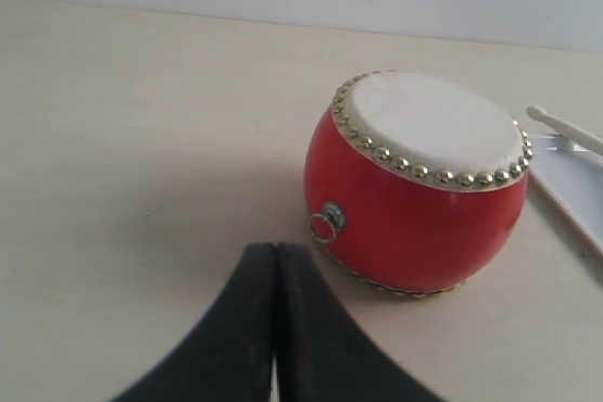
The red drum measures 13 cm across.
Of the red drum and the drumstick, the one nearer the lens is the red drum.
